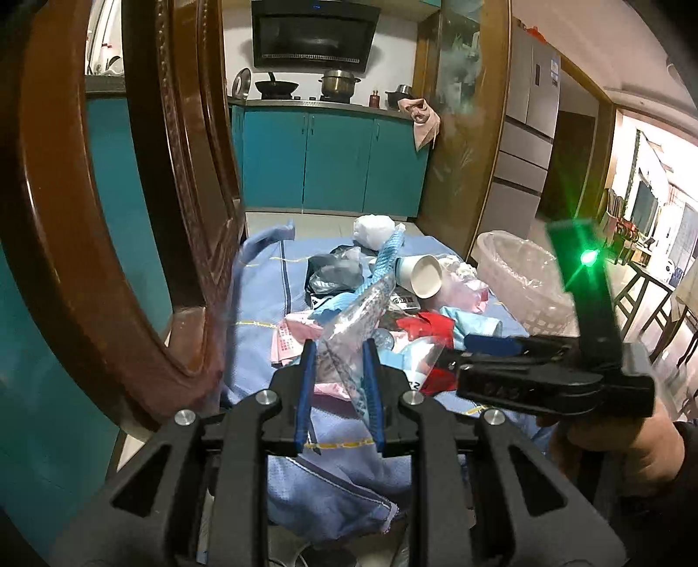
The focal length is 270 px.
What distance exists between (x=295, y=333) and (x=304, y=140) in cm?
160.0

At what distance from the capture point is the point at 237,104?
45.52 inches

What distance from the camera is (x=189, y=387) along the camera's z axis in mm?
117

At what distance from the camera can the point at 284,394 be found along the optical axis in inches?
3.15

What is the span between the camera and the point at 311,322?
0.802ft

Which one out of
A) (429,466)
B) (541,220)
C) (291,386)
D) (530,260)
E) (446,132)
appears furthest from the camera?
(541,220)

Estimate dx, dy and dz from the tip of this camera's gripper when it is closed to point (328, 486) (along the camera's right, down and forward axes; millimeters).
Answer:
(-7, 110, 17)

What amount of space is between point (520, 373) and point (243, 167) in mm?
1826

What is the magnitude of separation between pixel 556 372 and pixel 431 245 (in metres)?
0.46

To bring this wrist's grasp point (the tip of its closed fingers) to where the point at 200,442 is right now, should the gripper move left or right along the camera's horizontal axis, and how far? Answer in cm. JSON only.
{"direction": "left", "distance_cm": 3.8}

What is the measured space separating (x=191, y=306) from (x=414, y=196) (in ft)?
6.14

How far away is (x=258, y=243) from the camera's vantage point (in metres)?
0.44

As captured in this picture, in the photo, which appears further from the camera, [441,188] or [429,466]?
[441,188]

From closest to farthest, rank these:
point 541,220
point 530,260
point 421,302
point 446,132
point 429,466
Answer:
point 429,466, point 421,302, point 530,260, point 446,132, point 541,220

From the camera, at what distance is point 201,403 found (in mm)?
125

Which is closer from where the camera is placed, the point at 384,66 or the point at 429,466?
the point at 429,466

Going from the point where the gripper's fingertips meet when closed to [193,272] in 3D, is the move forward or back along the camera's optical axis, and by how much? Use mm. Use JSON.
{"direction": "forward", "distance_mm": 38}

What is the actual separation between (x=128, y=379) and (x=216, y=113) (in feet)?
1.25

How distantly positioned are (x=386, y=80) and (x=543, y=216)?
3139mm

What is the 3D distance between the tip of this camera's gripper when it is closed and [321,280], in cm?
20.1

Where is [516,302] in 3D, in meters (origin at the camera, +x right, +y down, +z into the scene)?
(0.287, 0.034, 0.362)

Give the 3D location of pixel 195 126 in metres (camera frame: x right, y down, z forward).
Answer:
(-0.136, -0.147, 0.198)

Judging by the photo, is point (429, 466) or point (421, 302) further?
point (421, 302)

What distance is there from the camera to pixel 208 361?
0.498ft

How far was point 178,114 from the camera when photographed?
0.15 meters

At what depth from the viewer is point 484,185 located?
109.5 centimetres

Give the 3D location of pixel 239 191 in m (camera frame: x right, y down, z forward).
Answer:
(-0.160, -0.146, 0.398)
